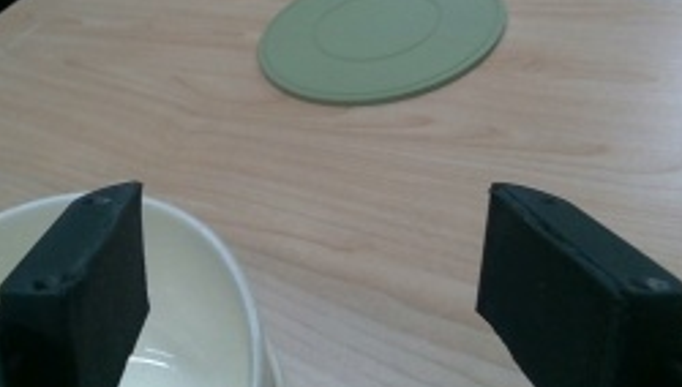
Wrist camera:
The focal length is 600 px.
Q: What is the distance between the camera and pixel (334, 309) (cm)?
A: Estimated at 25.4 cm.
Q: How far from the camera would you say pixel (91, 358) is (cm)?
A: I'd say 6.8 cm.
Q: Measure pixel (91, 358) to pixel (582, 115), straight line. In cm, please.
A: Looks like 28.8 cm.
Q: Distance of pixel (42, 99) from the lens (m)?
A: I'd estimate 0.421 m.
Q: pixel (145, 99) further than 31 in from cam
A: no
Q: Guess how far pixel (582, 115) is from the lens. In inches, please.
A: Roughly 12.1 in from the viewpoint.
